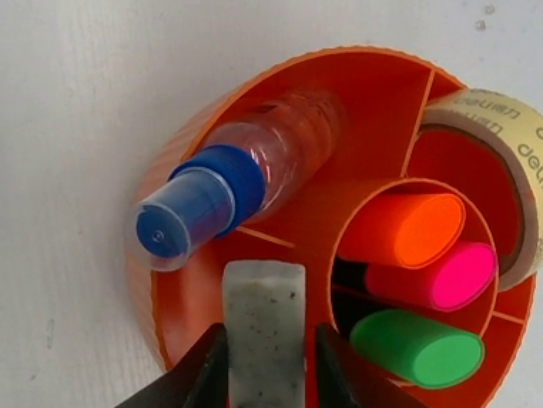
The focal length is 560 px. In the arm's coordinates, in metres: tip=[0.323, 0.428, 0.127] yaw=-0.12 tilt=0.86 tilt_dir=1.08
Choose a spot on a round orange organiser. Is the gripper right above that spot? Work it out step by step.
Round orange organiser: pixel (386, 89)
Where the gripper would land: (271, 318)
Gap right in the picture ≈ 0.058 m
Gap up in the picture ≈ 0.071 m
Picture right, in the arm's axes = (cos(yaw), sin(yaw)) = (cos(-0.12), sin(-0.12)) = (0.993, -0.120)
Picture up, in the arm's axes = (-sin(yaw), cos(yaw)) = (0.120, 0.993)
Move = gap right × picture right + gap up × picture up = 0.058 × (0.993, -0.120) + 0.071 × (0.120, 0.993) = (0.066, 0.064) m
Goal = tip + move = (0.323, 0.428) + (0.066, 0.064) = (0.389, 0.492) m
Distance to move = √(0.066² + 0.064²) = 0.092 m
Lined up (within 0.02 m)? 0.092 ≥ 0.02, so no
